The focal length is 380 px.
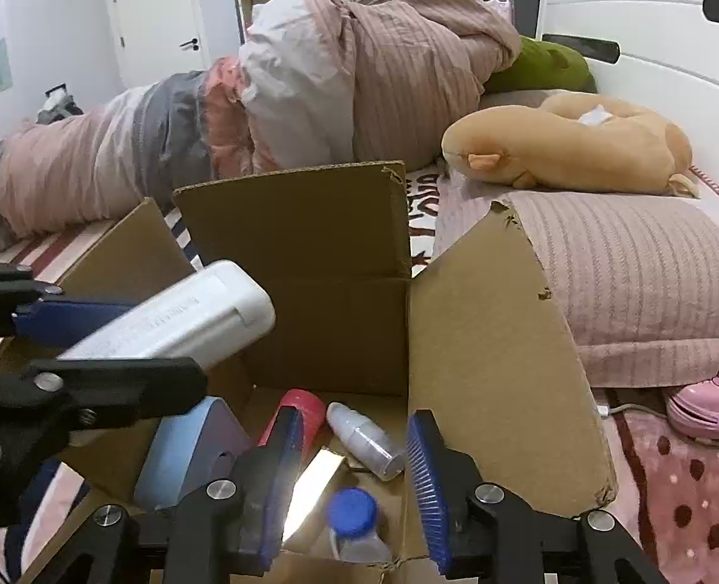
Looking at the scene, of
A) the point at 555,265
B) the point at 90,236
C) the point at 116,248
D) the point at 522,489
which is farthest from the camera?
the point at 90,236

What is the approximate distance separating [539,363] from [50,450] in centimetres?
13.2

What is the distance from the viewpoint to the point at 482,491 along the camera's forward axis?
73 millimetres

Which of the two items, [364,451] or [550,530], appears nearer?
[550,530]

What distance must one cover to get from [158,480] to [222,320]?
110 mm

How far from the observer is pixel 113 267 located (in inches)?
6.68

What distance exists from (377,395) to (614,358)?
182 millimetres

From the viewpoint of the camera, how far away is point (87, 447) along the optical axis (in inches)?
5.21

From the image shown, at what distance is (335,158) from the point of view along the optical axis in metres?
0.605

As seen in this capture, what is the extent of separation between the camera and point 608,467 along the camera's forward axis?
7.0 centimetres

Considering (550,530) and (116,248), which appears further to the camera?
(116,248)

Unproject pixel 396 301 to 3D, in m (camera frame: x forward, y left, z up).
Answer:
(0.224, -0.021, -0.006)

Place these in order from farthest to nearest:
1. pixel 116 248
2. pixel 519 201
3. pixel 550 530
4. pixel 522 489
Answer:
pixel 519 201 → pixel 116 248 → pixel 522 489 → pixel 550 530

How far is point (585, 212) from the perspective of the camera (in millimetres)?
289

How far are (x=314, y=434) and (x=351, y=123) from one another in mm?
460

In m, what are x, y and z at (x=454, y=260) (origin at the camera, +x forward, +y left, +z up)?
(0.181, -0.045, 0.015)

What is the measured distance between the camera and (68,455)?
12.0cm

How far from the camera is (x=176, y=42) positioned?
2.436 meters

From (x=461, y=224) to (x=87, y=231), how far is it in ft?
2.292

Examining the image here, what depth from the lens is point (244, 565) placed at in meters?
0.061

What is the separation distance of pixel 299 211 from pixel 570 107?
49.1 cm

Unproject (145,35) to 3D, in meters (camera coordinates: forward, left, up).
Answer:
(2.372, 1.789, 2.249)

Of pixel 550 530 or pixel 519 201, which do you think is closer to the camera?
pixel 550 530
